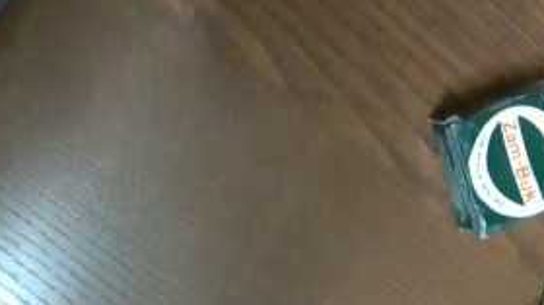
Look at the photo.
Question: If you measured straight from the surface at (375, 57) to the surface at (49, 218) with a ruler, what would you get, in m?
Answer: 0.185 meters

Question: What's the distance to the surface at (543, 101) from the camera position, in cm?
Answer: 32.6 centimeters

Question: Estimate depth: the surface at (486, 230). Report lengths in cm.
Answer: 32.8 centimeters

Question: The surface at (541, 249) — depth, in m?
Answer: 0.360 meters

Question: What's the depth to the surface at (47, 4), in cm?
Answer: 29.6 centimeters

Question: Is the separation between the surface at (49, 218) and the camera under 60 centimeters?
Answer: yes

